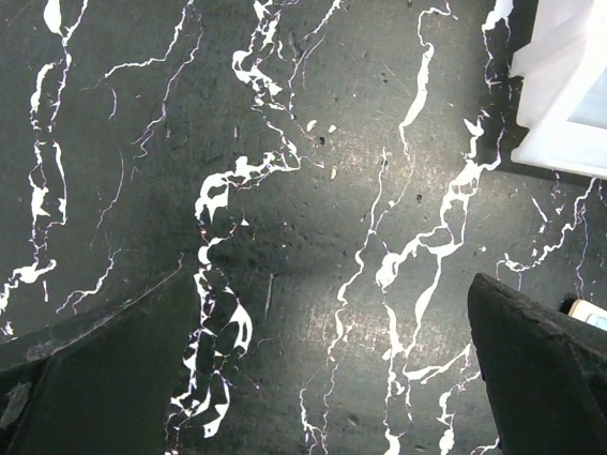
the surface at <10, 130> distance from the surface at <27, 136> (cm) = 0.9
the white bin at <575, 61> camera depth (cm) = 19.1
the surface at <10, 130> camera depth (cm) = 25.2
distance camera to the surface at <442, 270> (cm) = 26.5
dist the white bin at <575, 61> to the surface at <162, 91> (cm) = 20.3
the surface at <74, 0> depth (from camera) (cm) = 24.9
